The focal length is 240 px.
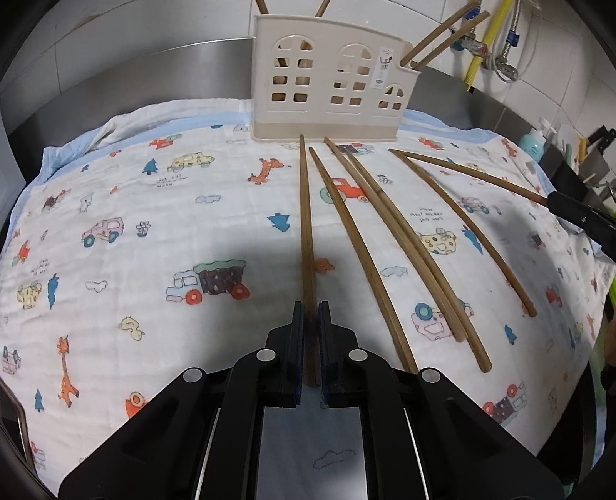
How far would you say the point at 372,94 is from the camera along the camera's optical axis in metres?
0.218

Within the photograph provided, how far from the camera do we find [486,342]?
0.421ft

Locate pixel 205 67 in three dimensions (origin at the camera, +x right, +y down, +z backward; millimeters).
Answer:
(-142, -246, -228)

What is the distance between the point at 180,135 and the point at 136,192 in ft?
0.352

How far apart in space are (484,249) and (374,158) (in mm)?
152

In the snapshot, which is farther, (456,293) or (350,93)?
(350,93)

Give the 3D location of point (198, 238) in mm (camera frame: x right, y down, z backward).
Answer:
(-79, -7, -153)

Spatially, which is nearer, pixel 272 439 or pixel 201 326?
pixel 272 439

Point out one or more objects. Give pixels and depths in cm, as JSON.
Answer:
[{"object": "cartoon-print cloth", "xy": [154, 239], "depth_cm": 14.7}, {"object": "cream holder", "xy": [331, 81], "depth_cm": 19.7}, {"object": "loose chopsticks", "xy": [402, 242], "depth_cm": 17.1}]

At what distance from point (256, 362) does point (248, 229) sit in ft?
0.349

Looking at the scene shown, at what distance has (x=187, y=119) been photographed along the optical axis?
0.253 m

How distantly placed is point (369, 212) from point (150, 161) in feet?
0.757

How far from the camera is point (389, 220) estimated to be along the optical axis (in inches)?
7.18

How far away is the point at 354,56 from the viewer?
17.5 cm

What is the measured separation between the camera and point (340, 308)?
0.450 ft

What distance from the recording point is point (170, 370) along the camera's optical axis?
99 mm

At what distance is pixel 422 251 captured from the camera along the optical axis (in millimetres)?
168

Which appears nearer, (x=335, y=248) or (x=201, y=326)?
(x=201, y=326)
